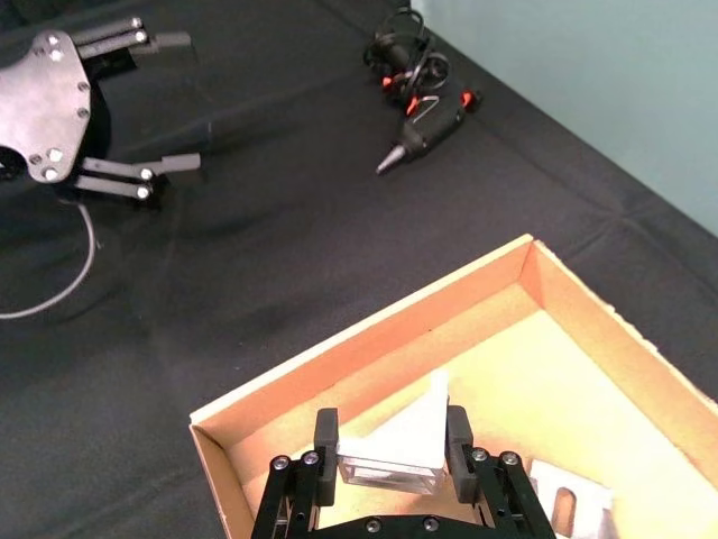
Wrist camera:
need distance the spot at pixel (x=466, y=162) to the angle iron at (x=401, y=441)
Roughly 248mm in a straight line.
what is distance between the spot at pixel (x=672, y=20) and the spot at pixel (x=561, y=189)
It's about 359mm.
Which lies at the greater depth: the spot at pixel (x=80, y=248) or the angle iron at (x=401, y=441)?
The spot at pixel (x=80, y=248) sits farther back.
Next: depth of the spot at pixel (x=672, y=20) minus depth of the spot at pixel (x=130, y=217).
By about 171mm.
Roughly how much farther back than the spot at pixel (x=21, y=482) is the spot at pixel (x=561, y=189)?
The spot at pixel (x=561, y=189) is 90mm farther back.
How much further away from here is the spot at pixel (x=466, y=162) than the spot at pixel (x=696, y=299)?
80mm more distance.
